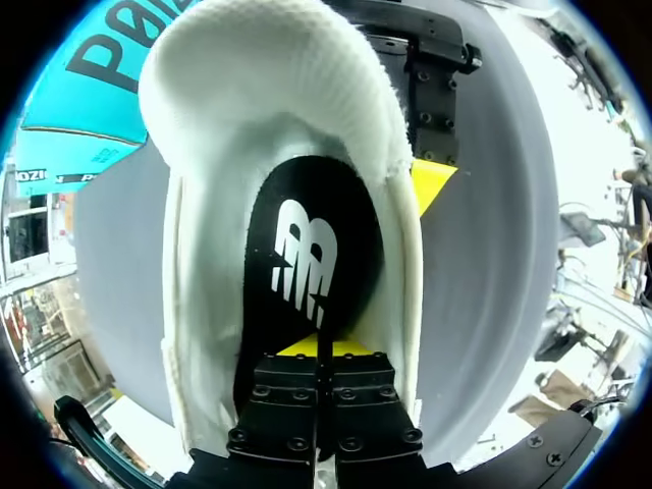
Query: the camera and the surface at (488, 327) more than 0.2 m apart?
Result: no
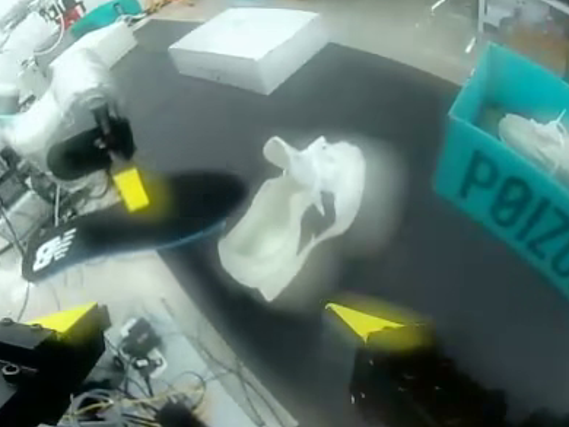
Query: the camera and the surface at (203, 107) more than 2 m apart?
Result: no
